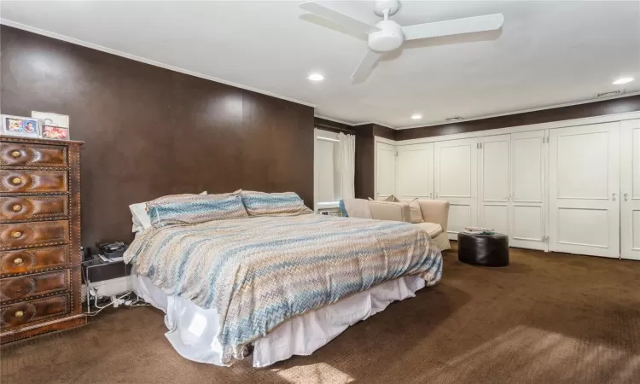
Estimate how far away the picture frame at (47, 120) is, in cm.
259.4
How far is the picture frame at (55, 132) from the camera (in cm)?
251.6
